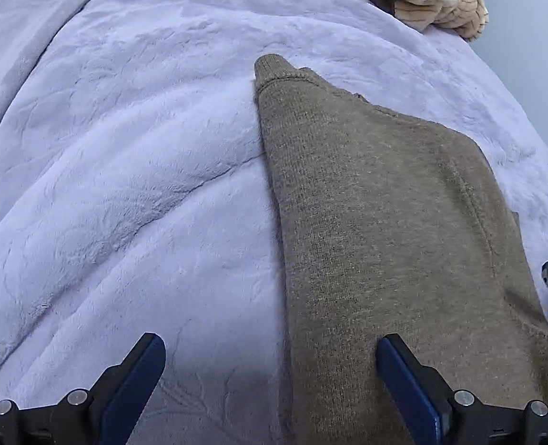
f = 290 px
Depth comparison of pixel <272, 141> and pixel <230, 63>: the farther is pixel <230, 63>.
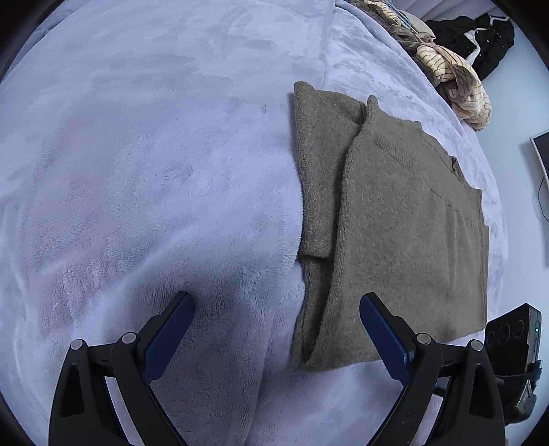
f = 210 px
Depth comparison of pixel <136, 245> and pixel <414, 192>: the farther is pixel <414, 192>.
